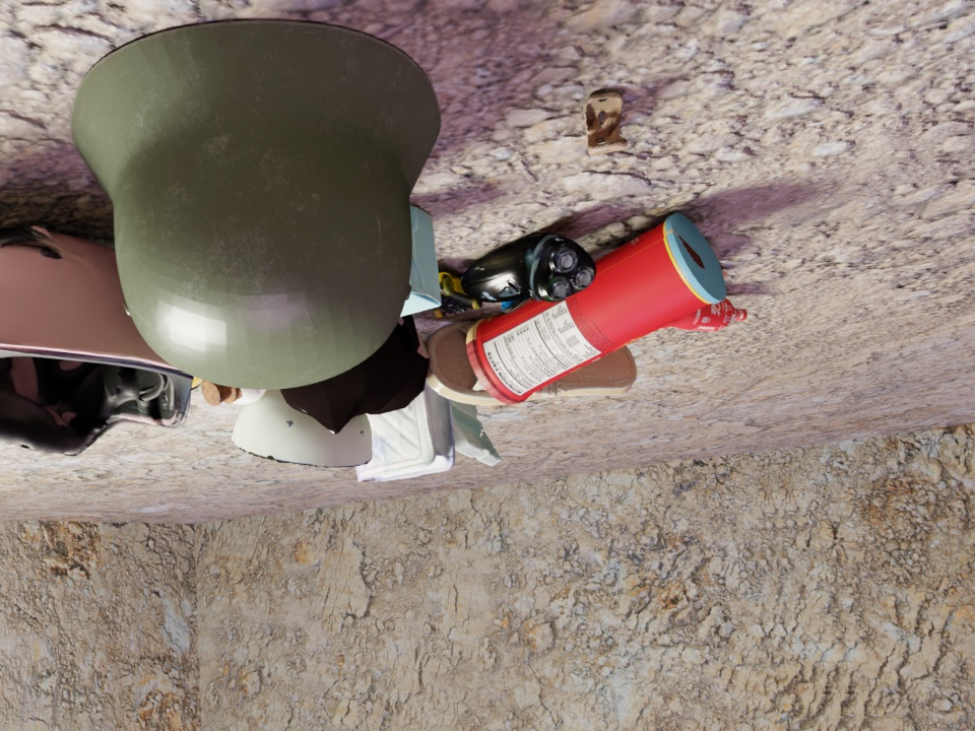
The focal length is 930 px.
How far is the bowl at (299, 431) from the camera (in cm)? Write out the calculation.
Opposite edges: (238, 415), (372, 450)
Physical size across the view ≈ 15.0 cm
Size in pixels = √((372 - 238)² + (450 - 415)²) = 138 px
Distance from the camera = focal length × physical size / size in pixels = 930 × 15.0 / 138 = 101.1 cm
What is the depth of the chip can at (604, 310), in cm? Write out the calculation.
Opposite edges: (475, 372), (712, 249)
Physical size across the view ≈ 23.4 cm
Size in pixels = √((712 - 475)² + (372 - 249)²) = 267 px
Distance from the camera = focal length × physical size / size in pixels = 930 × 23.4 / 267 = 81.5 cm
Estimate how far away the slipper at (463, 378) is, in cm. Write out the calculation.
Opposite edges: (424, 346), (635, 381)
Physical size across the view ≈ 23.4 cm
Size in pixels = √((635 - 424)² + (381 - 346)²) = 214 px
Distance from the camera = focal length × physical size / size in pixels = 930 × 23.4 / 214 = 101.7 cm
